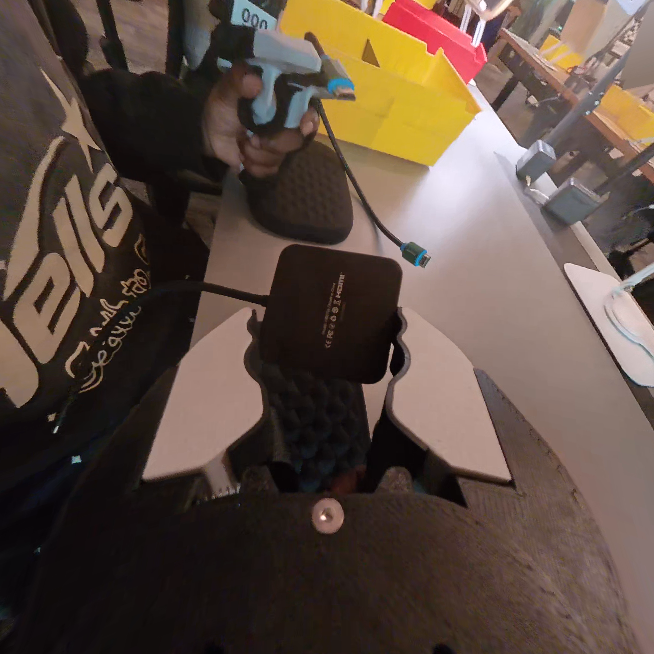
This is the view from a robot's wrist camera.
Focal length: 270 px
Tell me by how much the grey office table seen at (478,247) is farther from the camera than the switch seen at (330,311). Report lengths in centimeters.
approx. 29.6 cm

What's the length of the vector from the grey office table seen at (478,247) to the switch seen at (330,311) (centimeters)?
approx. 39.6 cm

Estimate the camera's range to the red bin seen at (435,35). Report lengths in centimeters.
approx. 69.5 cm

how far away is the grey bench seen at (478,219) from the camera in this shot
Report lengths in centimeters.
approx. 47.7 cm

